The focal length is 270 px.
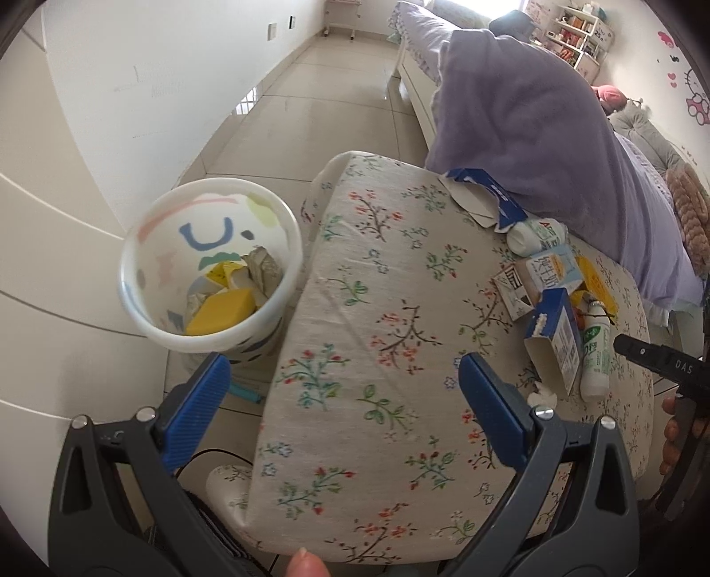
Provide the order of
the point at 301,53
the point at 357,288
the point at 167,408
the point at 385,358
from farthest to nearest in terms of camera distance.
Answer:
the point at 301,53
the point at 357,288
the point at 385,358
the point at 167,408

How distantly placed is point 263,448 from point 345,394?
6.8 centimetres

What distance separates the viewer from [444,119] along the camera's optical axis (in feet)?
1.016

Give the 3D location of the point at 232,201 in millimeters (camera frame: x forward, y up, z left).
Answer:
(288, 94, 130)

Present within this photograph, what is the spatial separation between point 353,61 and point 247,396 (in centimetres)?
201.5

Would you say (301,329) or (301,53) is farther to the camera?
(301,53)

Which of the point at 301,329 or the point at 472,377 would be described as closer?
the point at 472,377

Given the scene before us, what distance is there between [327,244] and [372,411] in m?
0.138

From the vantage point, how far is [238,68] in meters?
0.675

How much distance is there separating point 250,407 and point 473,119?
22.67 inches

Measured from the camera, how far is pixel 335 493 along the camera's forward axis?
14.0 cm

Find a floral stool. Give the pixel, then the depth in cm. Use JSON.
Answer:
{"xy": [377, 355], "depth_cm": 19.1}

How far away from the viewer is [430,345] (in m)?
0.201

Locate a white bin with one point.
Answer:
(147, 306)

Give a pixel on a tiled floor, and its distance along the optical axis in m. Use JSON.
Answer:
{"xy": [320, 102], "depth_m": 1.001}

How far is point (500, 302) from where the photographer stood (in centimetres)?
23.1

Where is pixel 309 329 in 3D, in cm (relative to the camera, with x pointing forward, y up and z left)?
(19.3, -3.4, 2.5)

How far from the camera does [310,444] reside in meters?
0.155

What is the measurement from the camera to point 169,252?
0.948 feet

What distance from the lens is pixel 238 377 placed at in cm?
34.1
